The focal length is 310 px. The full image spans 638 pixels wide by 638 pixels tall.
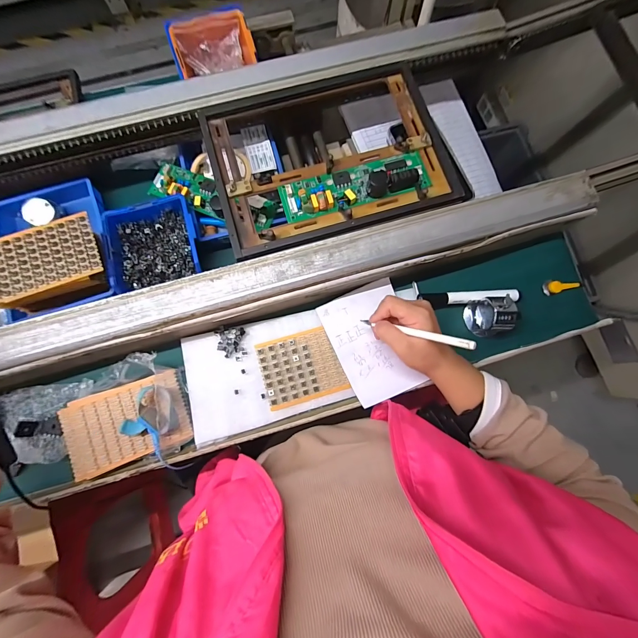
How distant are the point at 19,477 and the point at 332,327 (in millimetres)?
431

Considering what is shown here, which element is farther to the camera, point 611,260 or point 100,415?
point 611,260

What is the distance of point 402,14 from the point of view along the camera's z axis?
60.9 centimetres

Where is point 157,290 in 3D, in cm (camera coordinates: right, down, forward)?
(-18.7, -3.3, 35.9)

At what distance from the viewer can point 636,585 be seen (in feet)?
0.54

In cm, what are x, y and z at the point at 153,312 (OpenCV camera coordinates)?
(-19.0, -0.7, 35.5)

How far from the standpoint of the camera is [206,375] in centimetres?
39.5

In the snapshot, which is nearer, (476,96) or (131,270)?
(131,270)

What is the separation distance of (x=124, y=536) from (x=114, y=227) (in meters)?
1.08

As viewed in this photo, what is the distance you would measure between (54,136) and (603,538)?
2.267ft

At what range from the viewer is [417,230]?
374mm

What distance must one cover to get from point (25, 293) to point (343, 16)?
3.403 feet

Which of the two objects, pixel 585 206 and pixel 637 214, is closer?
pixel 585 206

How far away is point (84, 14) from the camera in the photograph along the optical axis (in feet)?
4.92

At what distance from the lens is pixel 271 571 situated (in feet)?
0.67

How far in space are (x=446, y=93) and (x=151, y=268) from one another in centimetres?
60.7

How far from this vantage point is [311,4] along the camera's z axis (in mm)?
1716

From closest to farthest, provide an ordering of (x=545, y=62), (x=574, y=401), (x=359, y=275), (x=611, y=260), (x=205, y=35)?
(x=359, y=275)
(x=205, y=35)
(x=545, y=62)
(x=574, y=401)
(x=611, y=260)

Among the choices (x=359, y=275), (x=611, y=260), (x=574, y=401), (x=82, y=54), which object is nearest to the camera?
(x=359, y=275)

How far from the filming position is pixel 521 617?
0.15 m

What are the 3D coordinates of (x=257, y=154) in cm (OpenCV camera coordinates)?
(-9.7, -26.0, 49.1)

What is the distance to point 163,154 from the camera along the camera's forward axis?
513 mm

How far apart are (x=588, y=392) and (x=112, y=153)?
162.6cm
